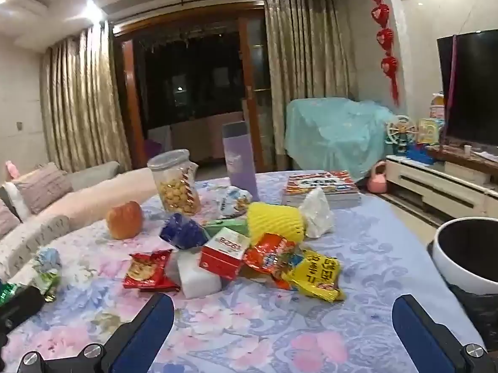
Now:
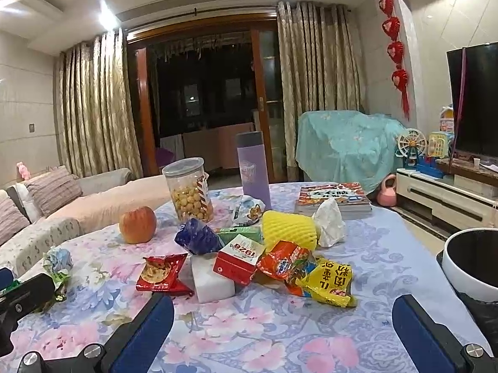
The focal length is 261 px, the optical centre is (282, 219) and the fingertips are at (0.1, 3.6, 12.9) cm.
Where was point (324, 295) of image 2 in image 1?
[311, 290]
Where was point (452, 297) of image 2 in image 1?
[444, 291]
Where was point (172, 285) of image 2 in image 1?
[158, 281]
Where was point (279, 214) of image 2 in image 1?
[265, 205]
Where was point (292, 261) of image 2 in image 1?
[278, 255]
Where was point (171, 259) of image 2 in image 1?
[157, 255]
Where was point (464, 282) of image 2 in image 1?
[456, 274]
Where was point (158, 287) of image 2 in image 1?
[144, 284]
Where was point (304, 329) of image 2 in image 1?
[291, 325]
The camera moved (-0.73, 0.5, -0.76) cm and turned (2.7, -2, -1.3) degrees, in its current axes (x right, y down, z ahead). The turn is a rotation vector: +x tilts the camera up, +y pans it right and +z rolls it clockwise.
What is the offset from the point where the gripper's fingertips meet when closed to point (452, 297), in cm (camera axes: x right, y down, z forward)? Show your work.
Match in image 1: (444, 291)
Lens distortion: too large to triangulate
Estimated depth: about 24.3 cm
Right of the camera: about 19.6 cm
Down from the camera: about 9.0 cm
From the fingertips = (right, down, depth) - fingertips = (19.6, 9.0, 24.3) - (0.1, 3.6, 12.9) = (19.5, 5.4, 11.4) cm
Is that point where the fingertips would close? no
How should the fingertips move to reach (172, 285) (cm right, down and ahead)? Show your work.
Match in image 1: (158, 281)
Lens distortion: too large to triangulate
Estimated depth: about 31.5 cm
Right of the camera: about -14.5 cm
Down from the camera: about 8.6 cm
From the fingertips = (right, down, depth) - fingertips = (-14.5, 8.6, 31.5) - (0.1, 3.6, 12.9) = (-14.6, 5.0, 18.6) cm
Is that point where the fingertips would close? no
